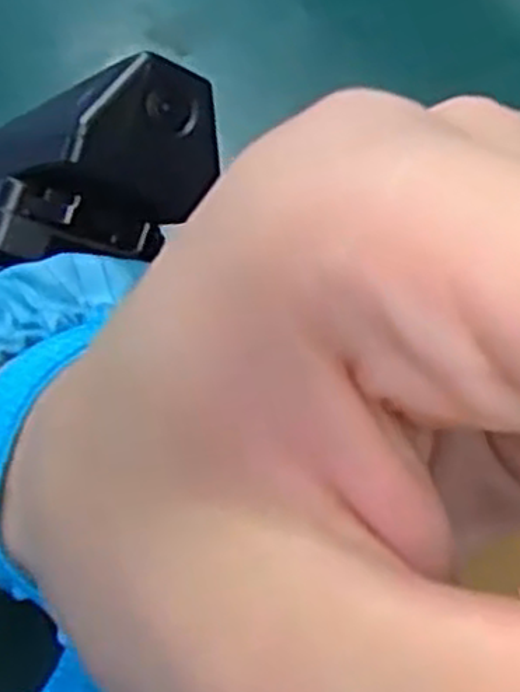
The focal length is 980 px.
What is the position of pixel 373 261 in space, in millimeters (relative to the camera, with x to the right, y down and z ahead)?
(9, -7, 76)

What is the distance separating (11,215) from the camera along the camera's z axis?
200 millimetres

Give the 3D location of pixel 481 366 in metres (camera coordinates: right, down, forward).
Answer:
(0.018, 0.002, 0.077)

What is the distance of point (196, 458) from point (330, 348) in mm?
18

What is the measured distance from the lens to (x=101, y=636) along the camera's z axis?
3.99 inches

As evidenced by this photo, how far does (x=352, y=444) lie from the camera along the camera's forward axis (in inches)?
3.49

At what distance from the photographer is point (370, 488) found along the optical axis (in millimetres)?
91

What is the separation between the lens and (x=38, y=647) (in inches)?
13.96

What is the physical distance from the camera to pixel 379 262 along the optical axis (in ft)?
0.250

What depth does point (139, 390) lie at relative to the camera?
0.097 metres

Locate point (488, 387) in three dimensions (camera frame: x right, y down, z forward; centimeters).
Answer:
(1.8, 0.3, 7.9)

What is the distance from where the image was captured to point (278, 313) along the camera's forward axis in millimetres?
83

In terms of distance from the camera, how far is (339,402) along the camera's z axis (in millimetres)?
86
